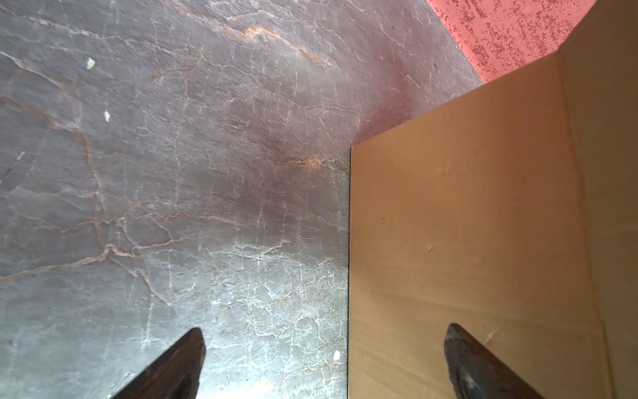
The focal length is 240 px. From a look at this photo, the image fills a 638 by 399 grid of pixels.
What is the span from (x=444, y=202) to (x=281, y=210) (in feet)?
0.399

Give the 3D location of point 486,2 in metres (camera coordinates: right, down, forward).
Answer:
(0.279, -0.307, 0.398)

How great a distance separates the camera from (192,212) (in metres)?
0.164

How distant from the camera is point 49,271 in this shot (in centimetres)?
12.5

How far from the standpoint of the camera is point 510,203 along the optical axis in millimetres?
127

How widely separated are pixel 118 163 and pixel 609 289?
246 mm

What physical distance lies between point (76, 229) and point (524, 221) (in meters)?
0.235

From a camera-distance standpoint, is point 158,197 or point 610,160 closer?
point 610,160

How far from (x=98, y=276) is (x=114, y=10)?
0.150 meters

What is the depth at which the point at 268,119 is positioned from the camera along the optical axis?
204 millimetres

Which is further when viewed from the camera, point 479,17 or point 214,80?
point 479,17

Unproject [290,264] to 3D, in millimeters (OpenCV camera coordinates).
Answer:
(-23, 49, 198)

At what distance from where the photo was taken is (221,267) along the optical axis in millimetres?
169

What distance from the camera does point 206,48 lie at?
0.183 meters

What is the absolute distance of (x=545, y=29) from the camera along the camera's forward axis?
0.407 metres

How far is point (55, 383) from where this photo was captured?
121 millimetres

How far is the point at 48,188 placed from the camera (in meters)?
0.128

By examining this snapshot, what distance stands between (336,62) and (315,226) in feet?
0.542

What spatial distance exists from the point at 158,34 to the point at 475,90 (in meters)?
0.211

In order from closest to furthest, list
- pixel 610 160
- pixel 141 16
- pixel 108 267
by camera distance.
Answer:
pixel 610 160 → pixel 108 267 → pixel 141 16

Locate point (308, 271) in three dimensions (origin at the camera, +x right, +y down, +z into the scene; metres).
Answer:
(-0.009, 0.058, 0.207)

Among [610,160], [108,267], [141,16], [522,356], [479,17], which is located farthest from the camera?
[479,17]

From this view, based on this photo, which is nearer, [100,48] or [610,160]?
[610,160]
